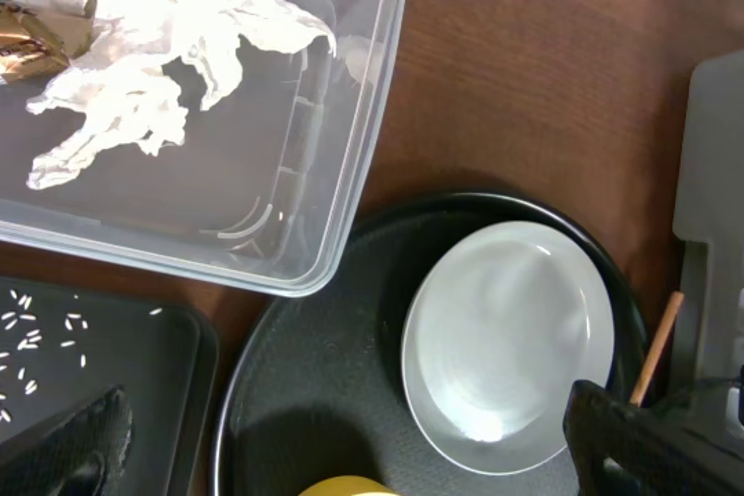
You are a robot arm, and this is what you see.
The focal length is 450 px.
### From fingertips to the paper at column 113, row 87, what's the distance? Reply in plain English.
About 214 mm from the paper at column 113, row 87.

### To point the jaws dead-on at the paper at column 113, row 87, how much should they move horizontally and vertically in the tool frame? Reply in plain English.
You'd move 122 mm to the left and 46 mm up.

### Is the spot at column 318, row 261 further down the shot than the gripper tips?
No.

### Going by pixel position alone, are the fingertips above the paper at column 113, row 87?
No.

